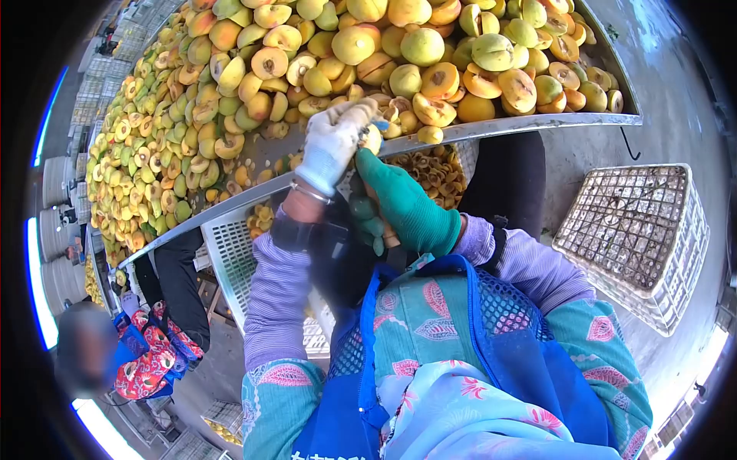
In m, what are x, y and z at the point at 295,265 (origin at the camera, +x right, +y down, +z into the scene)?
(-0.107, 0.039, 0.260)

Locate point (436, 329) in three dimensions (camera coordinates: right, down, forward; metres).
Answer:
(0.047, 0.094, 0.210)

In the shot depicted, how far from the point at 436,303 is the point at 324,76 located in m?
0.349

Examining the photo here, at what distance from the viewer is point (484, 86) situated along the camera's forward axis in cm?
25.0

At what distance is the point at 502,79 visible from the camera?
0.795 ft

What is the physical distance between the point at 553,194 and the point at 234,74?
93.2cm

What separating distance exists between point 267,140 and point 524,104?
43.7 centimetres

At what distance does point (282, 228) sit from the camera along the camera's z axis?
24.5 centimetres

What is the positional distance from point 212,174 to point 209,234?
0.326 meters

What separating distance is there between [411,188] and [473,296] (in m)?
0.117

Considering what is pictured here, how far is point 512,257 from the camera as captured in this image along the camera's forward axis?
0.240 metres

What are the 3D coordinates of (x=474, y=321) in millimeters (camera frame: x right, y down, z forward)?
(70, 71, 169)

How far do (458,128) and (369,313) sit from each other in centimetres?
25.2

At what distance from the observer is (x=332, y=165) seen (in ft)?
0.760

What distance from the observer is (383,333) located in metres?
0.218

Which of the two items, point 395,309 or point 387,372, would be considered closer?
point 387,372

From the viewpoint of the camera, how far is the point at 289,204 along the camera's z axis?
0.246 m

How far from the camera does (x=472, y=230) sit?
235mm

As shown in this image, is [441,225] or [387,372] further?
[441,225]

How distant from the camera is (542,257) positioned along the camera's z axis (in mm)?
240
